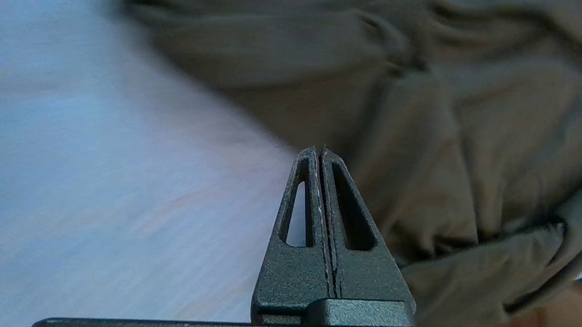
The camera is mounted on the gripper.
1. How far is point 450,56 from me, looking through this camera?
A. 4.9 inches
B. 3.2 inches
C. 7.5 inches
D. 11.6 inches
C
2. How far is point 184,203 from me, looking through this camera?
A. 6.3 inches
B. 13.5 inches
A
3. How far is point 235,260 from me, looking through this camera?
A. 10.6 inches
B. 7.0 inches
B
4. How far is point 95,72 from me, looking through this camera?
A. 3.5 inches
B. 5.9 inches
B
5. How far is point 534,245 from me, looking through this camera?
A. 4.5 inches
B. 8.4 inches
B
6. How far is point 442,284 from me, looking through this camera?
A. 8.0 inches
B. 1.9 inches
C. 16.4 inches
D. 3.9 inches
A
